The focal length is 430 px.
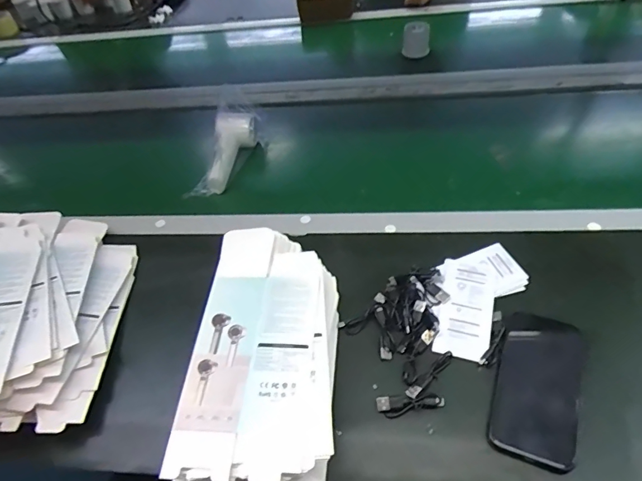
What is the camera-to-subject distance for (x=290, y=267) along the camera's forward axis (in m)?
0.479

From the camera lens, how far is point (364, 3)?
4.821ft

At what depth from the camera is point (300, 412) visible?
377 millimetres

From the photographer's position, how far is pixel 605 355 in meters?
0.436

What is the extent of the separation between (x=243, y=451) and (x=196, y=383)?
77 millimetres

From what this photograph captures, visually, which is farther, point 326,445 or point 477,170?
point 477,170

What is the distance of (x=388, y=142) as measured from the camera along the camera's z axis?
84.7 cm

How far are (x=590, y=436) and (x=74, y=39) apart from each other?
1440 mm

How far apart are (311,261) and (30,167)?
0.875m

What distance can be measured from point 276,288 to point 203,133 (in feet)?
1.730

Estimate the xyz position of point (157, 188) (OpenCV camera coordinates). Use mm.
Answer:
(-410, -129, 1087)

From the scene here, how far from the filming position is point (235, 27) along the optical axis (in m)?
1.149

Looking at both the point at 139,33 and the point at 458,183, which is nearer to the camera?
the point at 458,183

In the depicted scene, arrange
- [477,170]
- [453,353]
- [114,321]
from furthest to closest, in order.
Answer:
[477,170] > [114,321] > [453,353]

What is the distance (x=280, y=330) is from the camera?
42.6cm

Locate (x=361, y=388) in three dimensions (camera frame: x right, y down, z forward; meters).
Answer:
(0.042, 0.152, 0.445)

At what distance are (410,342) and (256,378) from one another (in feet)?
0.565

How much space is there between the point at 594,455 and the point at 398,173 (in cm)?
59.1

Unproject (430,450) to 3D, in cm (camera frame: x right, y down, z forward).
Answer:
(10.2, 19.6, 40.5)

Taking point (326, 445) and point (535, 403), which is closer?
point (326, 445)

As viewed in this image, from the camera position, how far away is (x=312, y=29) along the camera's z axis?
110.0 cm

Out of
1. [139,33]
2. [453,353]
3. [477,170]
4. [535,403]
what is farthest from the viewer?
[139,33]

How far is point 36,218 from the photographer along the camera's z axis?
0.591 metres
